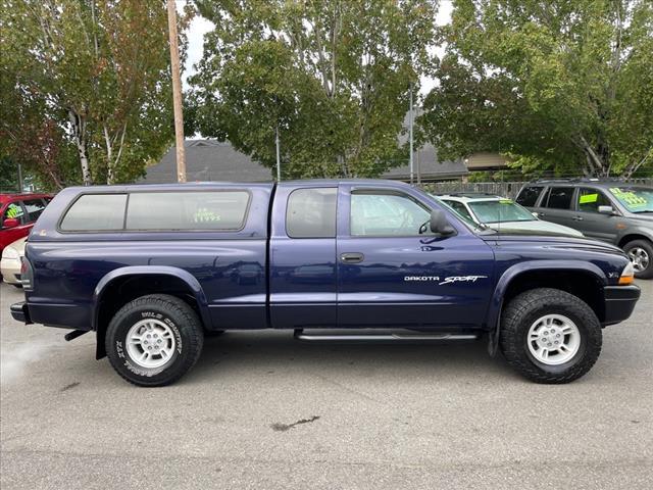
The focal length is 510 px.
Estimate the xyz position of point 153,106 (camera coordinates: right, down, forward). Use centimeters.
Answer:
(-521, -416, 1524)

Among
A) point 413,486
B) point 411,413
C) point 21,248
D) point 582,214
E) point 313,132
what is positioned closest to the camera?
point 413,486

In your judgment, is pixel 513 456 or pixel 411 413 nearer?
pixel 513 456

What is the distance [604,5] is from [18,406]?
14.7m

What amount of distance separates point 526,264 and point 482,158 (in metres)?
28.5

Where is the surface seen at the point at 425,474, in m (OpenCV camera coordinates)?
(0.58, 1.33, 2.93)

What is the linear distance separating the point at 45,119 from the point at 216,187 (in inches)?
511

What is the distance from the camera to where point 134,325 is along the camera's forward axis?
433 centimetres

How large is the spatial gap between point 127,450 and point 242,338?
2.54m

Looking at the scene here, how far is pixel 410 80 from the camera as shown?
14930 mm

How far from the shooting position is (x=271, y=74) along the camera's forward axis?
544 inches

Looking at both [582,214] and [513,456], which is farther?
[582,214]

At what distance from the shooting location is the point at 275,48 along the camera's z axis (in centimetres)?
1343

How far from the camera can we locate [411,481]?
2.87 meters

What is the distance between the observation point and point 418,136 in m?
18.2

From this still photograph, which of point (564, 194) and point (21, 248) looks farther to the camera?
point (564, 194)

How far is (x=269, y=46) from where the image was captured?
13391 millimetres

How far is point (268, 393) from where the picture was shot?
165 inches

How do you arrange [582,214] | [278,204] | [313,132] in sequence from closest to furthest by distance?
1. [278,204]
2. [582,214]
3. [313,132]

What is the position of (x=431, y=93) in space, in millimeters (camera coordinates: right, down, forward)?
(3483, -5046, 16859)

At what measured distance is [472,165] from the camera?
3080cm

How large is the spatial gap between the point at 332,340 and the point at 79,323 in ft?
7.16

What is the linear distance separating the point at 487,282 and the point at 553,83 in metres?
9.74
